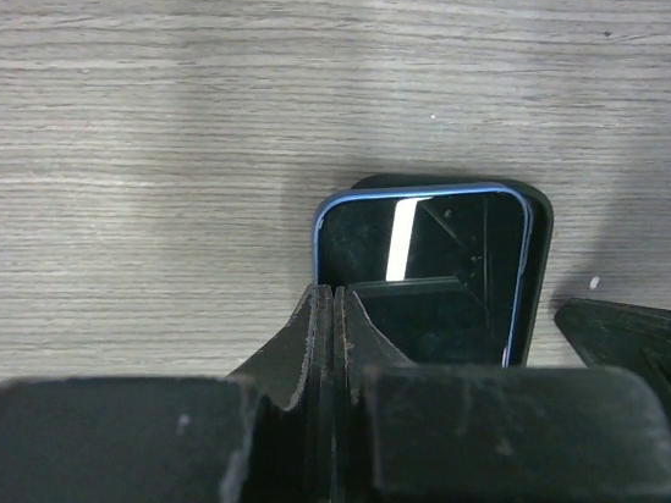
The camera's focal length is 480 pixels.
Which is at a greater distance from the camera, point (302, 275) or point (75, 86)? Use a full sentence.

Comparing how far point (302, 275) and point (75, 86) are from the camera, the farther is point (302, 275).

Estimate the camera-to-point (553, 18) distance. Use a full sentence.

The camera sees point (553, 18) at a depth of 0.153 m.

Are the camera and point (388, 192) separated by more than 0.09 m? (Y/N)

Y

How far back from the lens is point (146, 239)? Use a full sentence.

The estimated depth of point (146, 239) from the camera is 0.166 m.

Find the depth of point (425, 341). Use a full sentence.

From the lens, point (425, 341) is about 0.177 m away.

